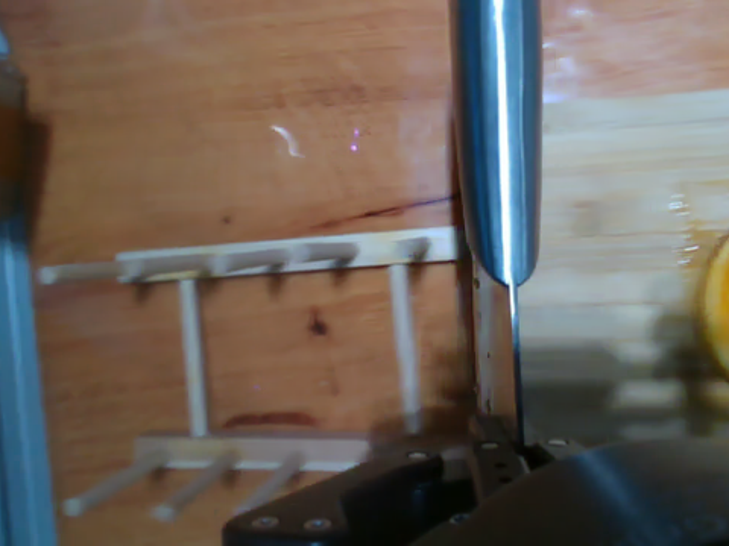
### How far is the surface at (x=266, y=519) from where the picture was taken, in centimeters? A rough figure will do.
Somewhere near 12 cm.

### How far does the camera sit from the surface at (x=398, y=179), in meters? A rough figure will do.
It's 0.41 m away.

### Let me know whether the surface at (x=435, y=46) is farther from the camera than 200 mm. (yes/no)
yes

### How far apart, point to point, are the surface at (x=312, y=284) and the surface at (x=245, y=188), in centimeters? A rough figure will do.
Straight line: 7 cm.

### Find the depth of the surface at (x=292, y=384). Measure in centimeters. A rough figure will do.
It's 43 cm away.

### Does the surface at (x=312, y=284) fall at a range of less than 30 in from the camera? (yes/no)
yes

